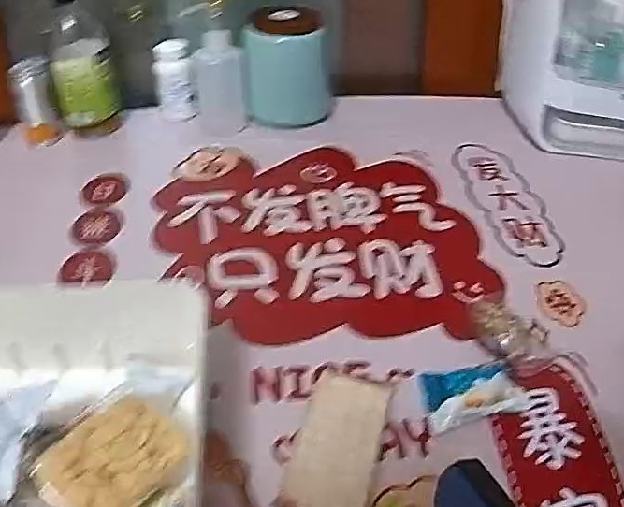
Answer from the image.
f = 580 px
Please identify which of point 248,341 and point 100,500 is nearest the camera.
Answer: point 100,500
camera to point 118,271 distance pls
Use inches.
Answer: about 20.1 inches
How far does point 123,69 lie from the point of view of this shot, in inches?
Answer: about 29.8 inches
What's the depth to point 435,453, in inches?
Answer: about 15.1 inches
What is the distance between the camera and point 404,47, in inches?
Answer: about 31.5 inches
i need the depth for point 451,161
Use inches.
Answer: about 26.5 inches
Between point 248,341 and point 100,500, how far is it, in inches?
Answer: about 7.5 inches
